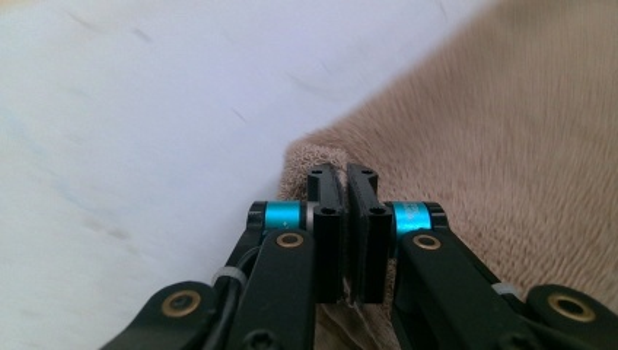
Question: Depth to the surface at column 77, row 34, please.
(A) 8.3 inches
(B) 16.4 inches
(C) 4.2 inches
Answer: (A)

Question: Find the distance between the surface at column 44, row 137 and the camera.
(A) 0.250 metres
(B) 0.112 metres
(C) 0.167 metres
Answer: (C)

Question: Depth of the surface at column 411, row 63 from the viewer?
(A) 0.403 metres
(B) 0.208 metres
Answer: (B)

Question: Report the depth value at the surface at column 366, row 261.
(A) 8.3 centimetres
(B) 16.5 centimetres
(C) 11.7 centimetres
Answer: (A)

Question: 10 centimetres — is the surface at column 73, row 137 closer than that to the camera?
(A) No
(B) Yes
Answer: (A)

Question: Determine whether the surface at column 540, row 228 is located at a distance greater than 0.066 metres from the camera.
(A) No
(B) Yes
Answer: (B)

